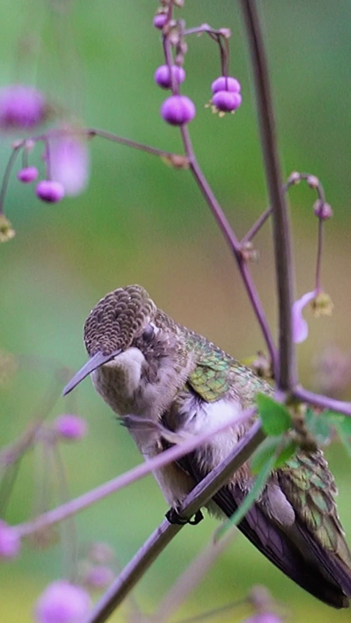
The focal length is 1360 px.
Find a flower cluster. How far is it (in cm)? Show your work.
Location: (177, 76)
Opposite edges: (153, 22), (220, 116)
Apparent size = √((220 − 153)² + (116 − 22)²) = 115 px
Physical size ≈ 1.7 cm
Distance from the camera = focal length × physical size / apparent size = 1360 × 1.7 / 115 = 20.1 cm
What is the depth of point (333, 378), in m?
0.208
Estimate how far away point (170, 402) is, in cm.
29.5
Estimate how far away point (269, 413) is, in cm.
19.0
